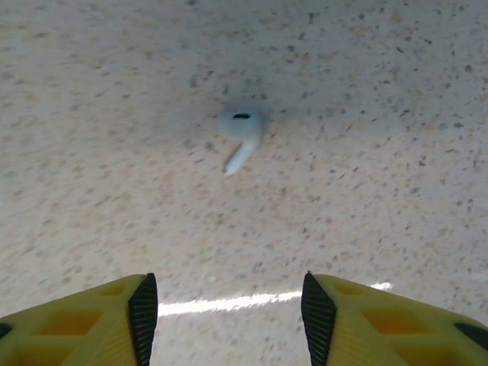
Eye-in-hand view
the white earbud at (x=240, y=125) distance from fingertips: 82 mm
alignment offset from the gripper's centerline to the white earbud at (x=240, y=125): right 6 mm, then up 23 mm
